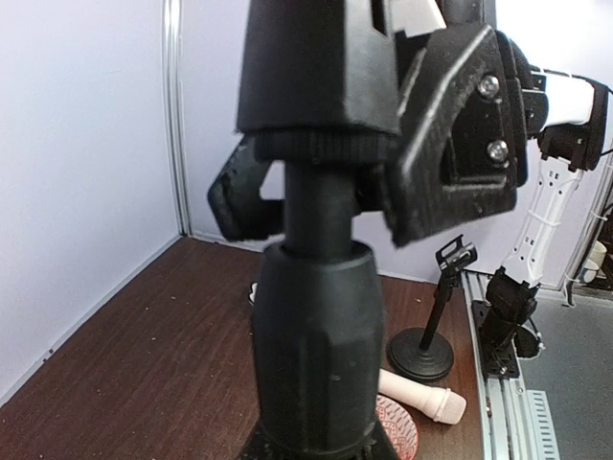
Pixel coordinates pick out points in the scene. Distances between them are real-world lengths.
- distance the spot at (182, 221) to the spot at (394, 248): 22 in
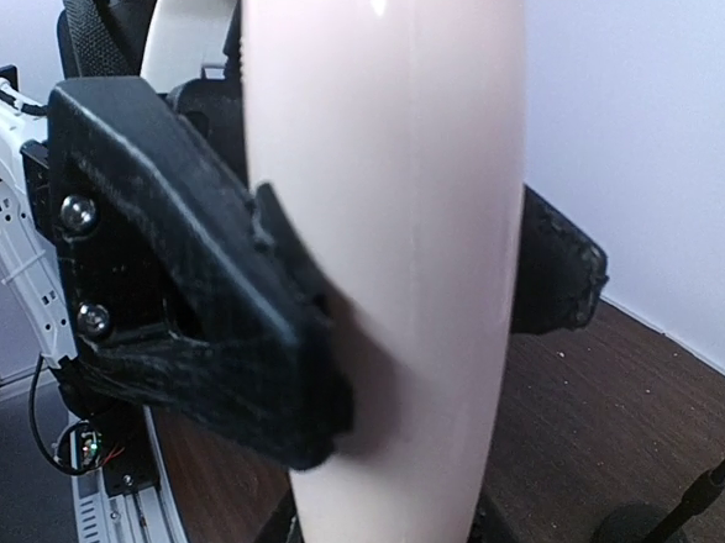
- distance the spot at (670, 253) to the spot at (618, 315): 5 in
